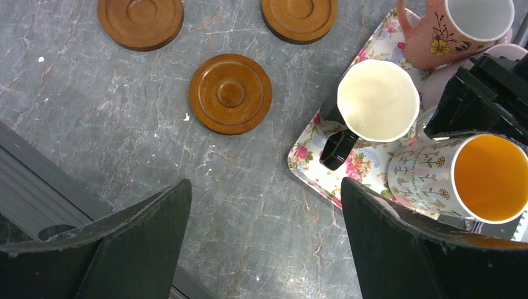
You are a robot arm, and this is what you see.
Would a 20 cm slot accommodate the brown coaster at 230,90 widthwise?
yes
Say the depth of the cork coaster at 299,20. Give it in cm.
38 cm
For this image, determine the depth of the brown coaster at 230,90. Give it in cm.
36 cm
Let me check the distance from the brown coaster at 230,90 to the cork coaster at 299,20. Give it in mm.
142 mm
